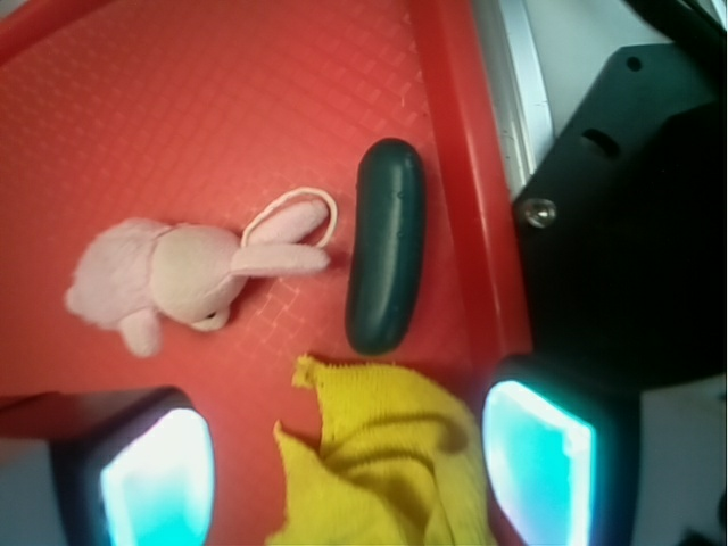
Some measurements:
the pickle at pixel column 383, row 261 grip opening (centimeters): 2
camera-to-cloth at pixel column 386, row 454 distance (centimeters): 13
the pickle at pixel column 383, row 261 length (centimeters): 7
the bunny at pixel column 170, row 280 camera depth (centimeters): 12
